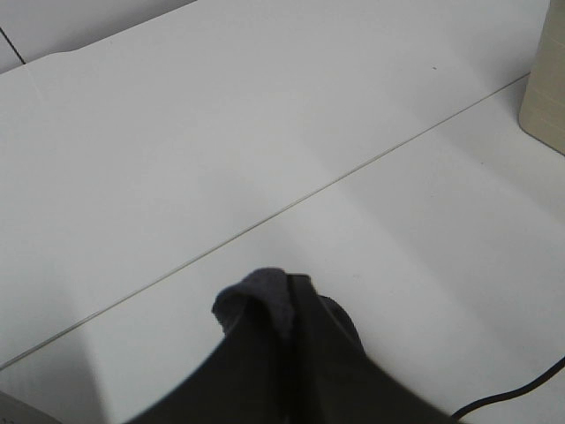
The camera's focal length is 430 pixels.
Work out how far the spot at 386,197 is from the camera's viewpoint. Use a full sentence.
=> Seen from the camera, the spot at 386,197 lies at a depth of 55.1 cm.
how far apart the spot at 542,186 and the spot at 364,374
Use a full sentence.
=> The vector from the spot at 542,186 to the spot at 364,374 has a length of 54.8 cm.
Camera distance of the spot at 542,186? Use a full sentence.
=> Relative to the camera, the spot at 542,186 sits at a depth of 53.0 cm.
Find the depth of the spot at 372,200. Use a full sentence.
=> From the viewpoint of this photo, the spot at 372,200 is 55.0 cm away.
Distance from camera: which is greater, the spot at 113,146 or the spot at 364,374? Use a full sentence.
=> Of the spot at 113,146 and the spot at 364,374, the one with the larger depth is the spot at 113,146.
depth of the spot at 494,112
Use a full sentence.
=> The camera is separated from the spot at 494,112 by 61.3 cm.
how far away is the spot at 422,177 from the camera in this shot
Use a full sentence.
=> In camera coordinates, the spot at 422,177 has a depth of 56.2 cm.
